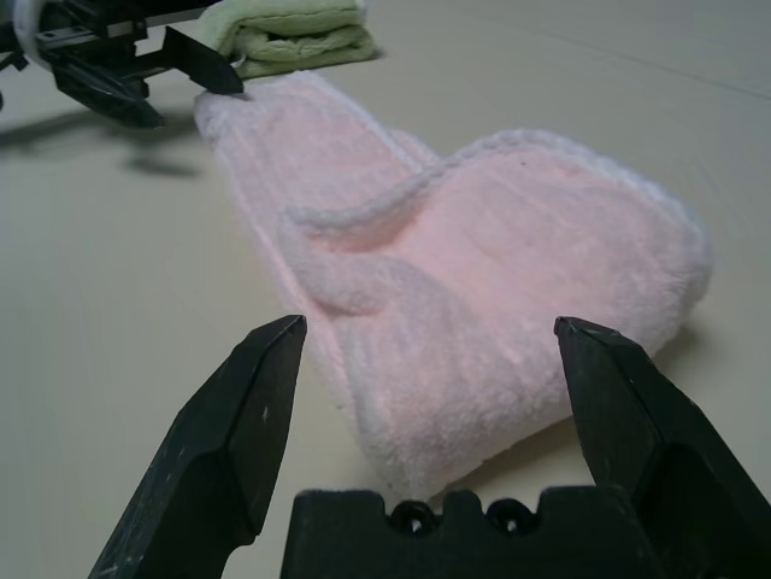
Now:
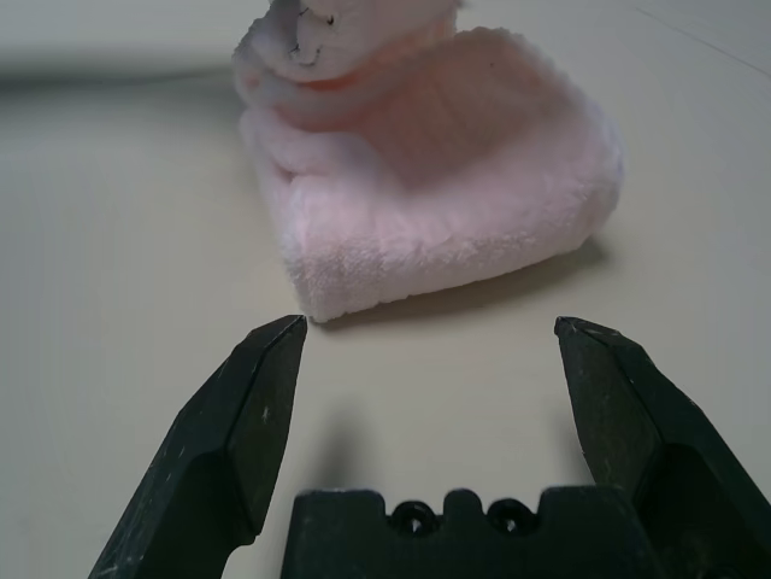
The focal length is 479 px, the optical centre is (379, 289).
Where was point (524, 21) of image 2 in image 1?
[436, 60]
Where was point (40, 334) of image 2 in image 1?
[38, 407]
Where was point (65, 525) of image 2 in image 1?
[80, 558]
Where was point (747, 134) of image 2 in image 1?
[640, 120]
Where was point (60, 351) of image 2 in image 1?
[58, 417]
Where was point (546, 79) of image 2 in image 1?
moved
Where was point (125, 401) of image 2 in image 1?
[120, 447]
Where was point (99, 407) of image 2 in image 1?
[97, 456]
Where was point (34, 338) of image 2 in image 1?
[33, 411]
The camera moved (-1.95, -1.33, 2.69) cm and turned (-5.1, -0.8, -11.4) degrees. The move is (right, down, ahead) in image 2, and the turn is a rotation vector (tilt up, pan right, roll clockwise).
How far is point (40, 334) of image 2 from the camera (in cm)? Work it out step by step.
In image 1: (38, 407)
Lens distortion: small
With the camera's turn undone = (38, 407) rotated by (5.1, 0.8, 11.4) degrees = (40, 295)
Shift in y = 295 - 334 = -39 px
Pixels from centre = 295 - 289 = 6 px
Depth = (focal length * move down - pixels from centre * move ahead) / shift = (479 * (-1.33) - 6 * 2.69) / (-39) = (-637.07 - 16.14) / (-39) = -653.21 / (-39) = 16.7 cm
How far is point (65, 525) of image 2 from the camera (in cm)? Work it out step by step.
In image 1: (80, 558)
Lens distortion: small
With the camera's turn undone = (80, 558) rotated by (5.1, 0.8, 11.4) degrees = (60, 443)
Shift in y = 443 - 525 = -82 px
Pixels from centre = 443 - 289 = 154 px
Depth = (focal length * move down - pixels from centre * move ahead) / shift = (479 * (-1.33) - 154 * 2.69) / (-82) = (-637.07 - 414.26) / (-82) = -1051.33 / (-82) = 12.8 cm
